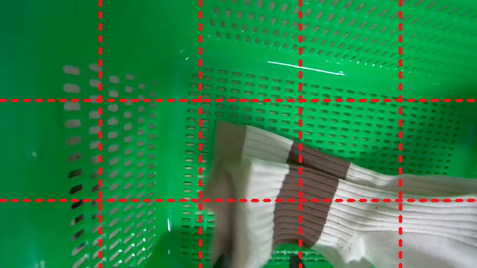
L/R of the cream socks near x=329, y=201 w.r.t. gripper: Right
